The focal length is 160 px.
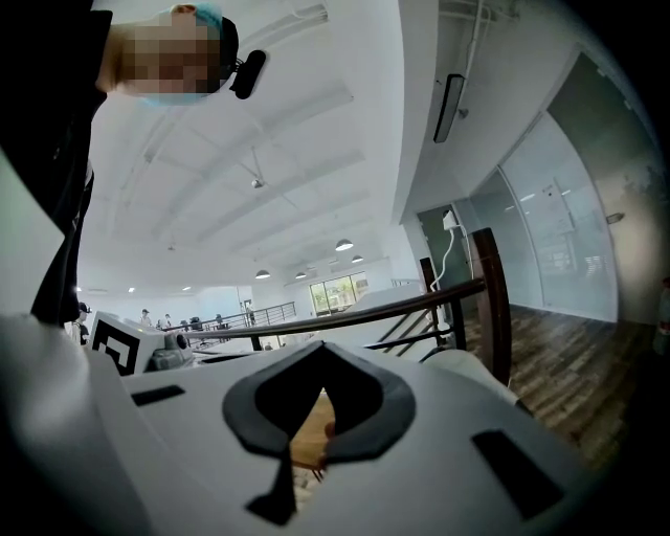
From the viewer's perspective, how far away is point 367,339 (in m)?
2.151

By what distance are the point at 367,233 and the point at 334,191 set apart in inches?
101.00

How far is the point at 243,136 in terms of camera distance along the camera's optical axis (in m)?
1.797

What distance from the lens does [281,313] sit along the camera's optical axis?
579.2cm

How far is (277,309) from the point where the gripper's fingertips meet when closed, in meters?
6.123

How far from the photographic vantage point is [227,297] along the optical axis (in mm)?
5234

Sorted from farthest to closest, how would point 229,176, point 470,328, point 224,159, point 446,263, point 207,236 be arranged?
point 207,236 > point 446,263 > point 229,176 > point 224,159 > point 470,328

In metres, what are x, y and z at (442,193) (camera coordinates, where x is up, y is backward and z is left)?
(1.616, -2.745, -2.456)

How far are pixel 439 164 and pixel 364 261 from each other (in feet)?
11.999

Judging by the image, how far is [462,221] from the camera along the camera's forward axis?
268.0cm

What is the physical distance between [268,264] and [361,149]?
192.23 inches

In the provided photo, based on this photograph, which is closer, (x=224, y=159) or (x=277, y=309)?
(x=224, y=159)

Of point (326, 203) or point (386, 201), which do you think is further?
point (326, 203)

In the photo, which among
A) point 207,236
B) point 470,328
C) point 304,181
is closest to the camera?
point 470,328

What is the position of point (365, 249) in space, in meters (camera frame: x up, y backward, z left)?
(0.688, -5.502, -1.387)

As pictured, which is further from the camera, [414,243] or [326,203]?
[326,203]

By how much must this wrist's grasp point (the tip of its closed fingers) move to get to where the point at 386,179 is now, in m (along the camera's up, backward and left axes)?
(1.261, -1.789, -0.816)

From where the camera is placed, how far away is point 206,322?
4.726 meters

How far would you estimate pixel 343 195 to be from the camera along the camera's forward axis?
12.824ft

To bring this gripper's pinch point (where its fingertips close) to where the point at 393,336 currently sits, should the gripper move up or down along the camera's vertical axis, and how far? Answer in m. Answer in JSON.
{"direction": "down", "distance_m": 0.927}

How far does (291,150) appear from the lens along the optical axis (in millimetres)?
2336

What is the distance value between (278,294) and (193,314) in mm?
3277

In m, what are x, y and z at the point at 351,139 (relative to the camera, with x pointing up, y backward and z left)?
(2.298, -2.341, -0.435)

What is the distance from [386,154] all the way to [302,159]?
5.895ft

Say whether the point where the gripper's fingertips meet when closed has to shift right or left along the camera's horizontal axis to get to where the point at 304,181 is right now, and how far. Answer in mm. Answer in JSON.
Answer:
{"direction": "left", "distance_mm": 488}

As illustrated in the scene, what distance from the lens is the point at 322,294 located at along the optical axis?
584.2cm

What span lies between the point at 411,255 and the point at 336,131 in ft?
8.851
